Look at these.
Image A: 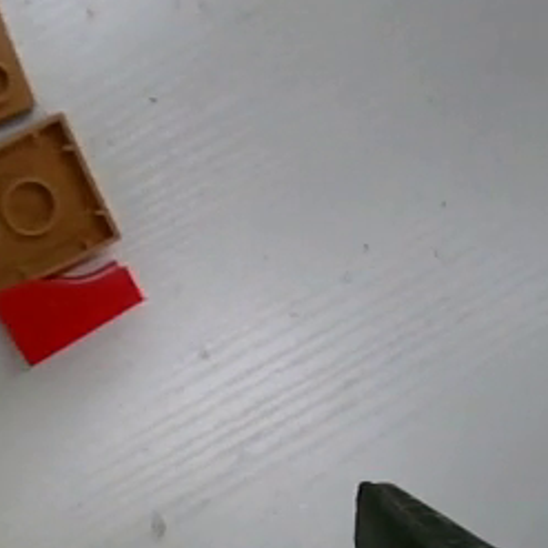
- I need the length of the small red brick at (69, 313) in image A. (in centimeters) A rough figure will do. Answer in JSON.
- {"result_cm": 3}
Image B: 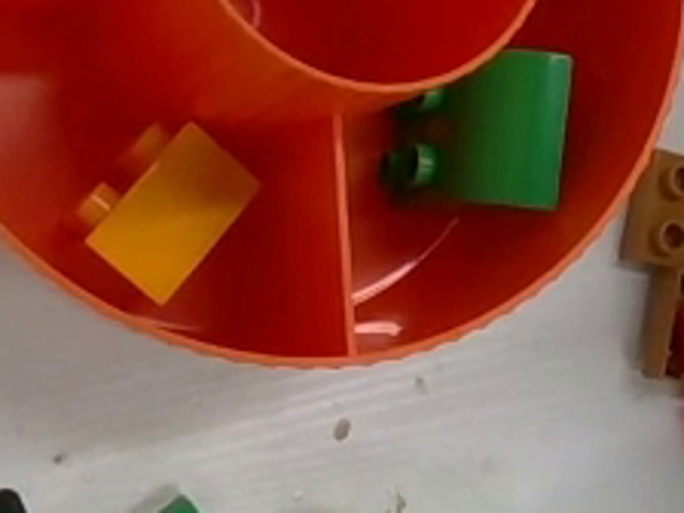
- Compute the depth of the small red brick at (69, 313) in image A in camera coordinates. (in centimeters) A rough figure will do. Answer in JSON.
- {"result_cm": 20}
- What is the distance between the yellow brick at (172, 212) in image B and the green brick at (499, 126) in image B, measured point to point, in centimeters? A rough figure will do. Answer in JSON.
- {"result_cm": 7}
